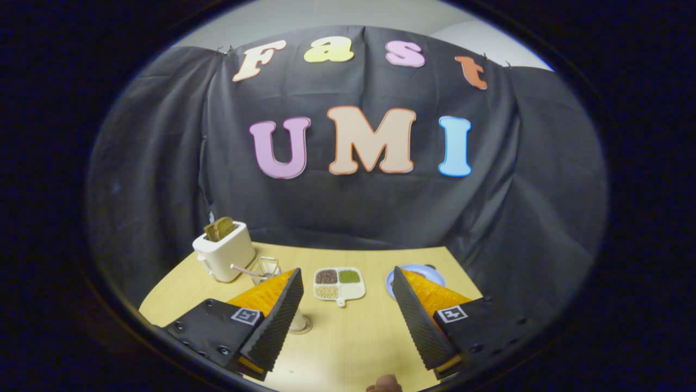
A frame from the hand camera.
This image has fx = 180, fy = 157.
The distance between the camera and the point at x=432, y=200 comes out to 69.4 centimetres.
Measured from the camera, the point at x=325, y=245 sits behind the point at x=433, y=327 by 78.1 centimetres.
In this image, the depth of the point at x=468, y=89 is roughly 49.6 centimetres.
